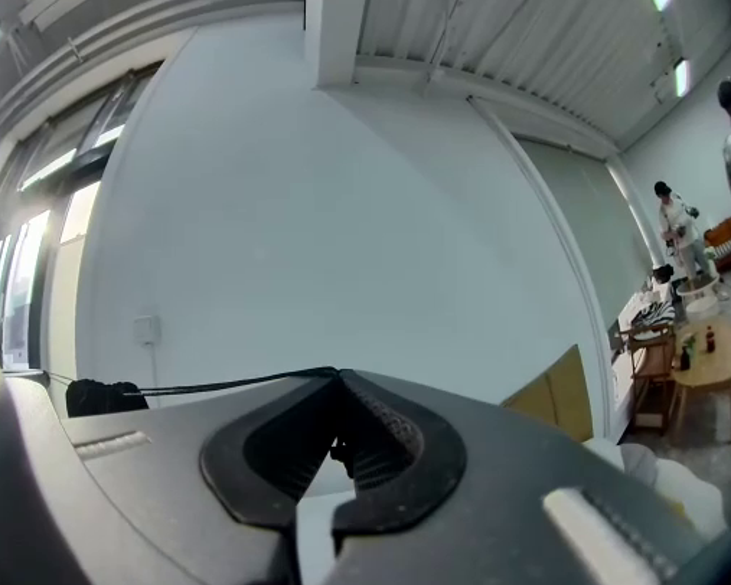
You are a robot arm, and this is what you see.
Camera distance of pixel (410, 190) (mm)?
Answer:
827 mm.
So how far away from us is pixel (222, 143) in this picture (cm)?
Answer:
68.6 cm.
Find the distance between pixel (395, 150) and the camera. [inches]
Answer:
34.1 in.
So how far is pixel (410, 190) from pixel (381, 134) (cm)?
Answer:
35.0 cm.
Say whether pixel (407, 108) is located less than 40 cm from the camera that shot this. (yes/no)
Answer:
No.
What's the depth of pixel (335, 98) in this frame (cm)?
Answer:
88.0 cm.
